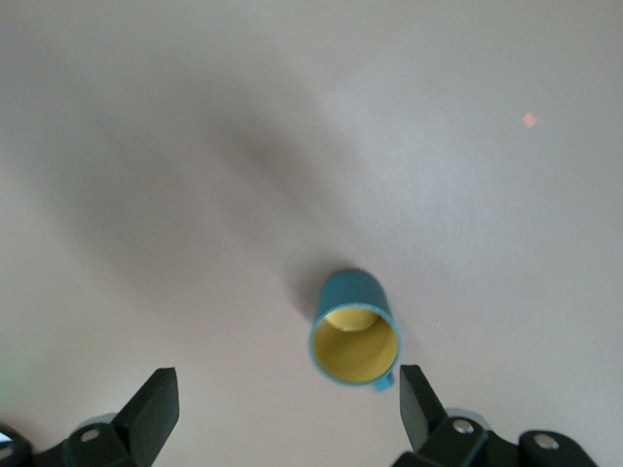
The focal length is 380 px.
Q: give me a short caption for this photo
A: mug between two black gripper fingers
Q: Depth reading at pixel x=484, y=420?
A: 0.434 metres.
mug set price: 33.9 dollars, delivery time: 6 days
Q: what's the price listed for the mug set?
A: 33.9 dollars
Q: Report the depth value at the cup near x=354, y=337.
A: 0.390 metres.
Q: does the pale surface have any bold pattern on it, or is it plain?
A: it's plain, with no bold pattern, just some soft shadows across it.
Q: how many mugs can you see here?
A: just one
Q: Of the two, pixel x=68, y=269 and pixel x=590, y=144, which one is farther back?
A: Pixel x=68, y=269.
